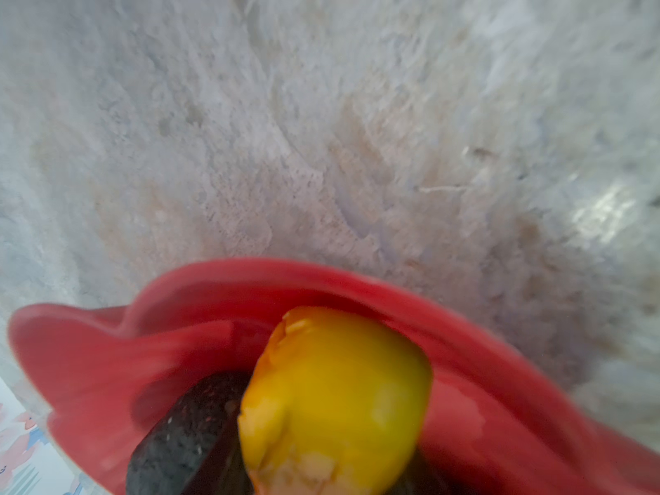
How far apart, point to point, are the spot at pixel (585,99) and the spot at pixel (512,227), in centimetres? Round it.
about 3 cm
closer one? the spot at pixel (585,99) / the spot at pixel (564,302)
the spot at pixel (585,99)
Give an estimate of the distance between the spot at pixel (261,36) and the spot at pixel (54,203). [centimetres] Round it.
about 13 cm
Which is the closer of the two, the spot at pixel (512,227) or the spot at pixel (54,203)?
the spot at pixel (512,227)
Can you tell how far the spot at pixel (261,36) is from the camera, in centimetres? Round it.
about 7 cm
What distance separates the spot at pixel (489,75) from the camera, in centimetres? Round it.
about 6 cm
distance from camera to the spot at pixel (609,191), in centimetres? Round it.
about 7 cm
